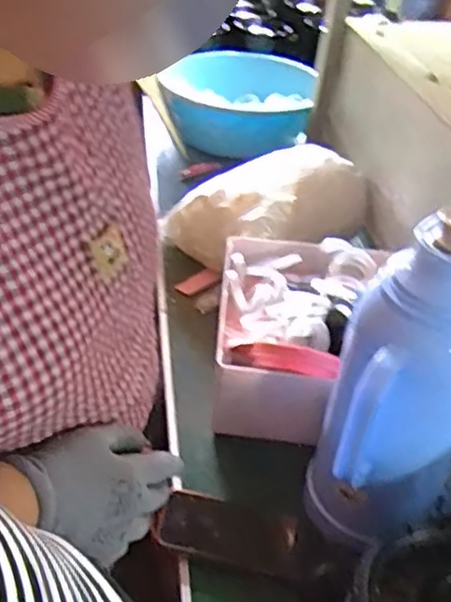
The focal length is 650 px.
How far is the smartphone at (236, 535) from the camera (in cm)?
69.9
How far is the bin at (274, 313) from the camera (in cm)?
86.3
